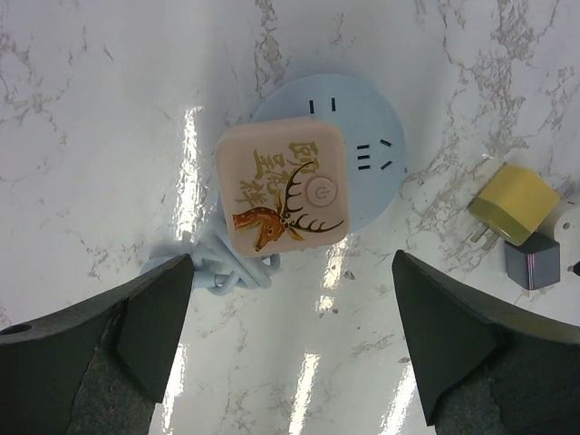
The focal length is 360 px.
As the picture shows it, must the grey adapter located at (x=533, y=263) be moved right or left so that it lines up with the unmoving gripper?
Left
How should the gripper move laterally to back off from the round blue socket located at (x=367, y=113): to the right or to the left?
Left
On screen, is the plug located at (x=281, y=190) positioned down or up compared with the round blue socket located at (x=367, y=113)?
Down
